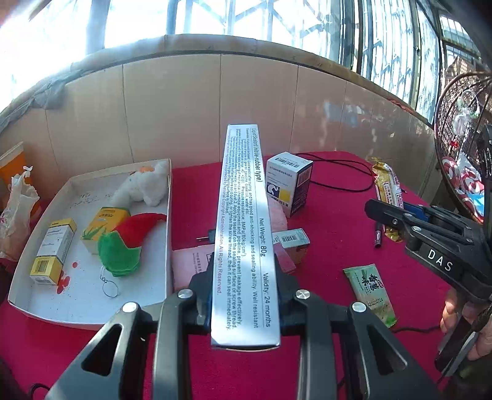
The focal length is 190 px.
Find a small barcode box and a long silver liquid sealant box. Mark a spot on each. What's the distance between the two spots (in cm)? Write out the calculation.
Small barcode box: pixel (287, 172), depth ≈ 24.3 cm
Long silver liquid sealant box: pixel (245, 303), depth ≈ 7.3 cm
Gap in the image plane ≈ 10.5 cm
Depth gap = 24.3 - 7.3 = 17.0 cm
Distance = √(gap in the image plane² + depth gap²) = √(10.5² + 17.0²) = 20.0 cm
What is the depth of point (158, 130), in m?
0.335
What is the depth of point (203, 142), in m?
0.393
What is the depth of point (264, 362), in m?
0.126
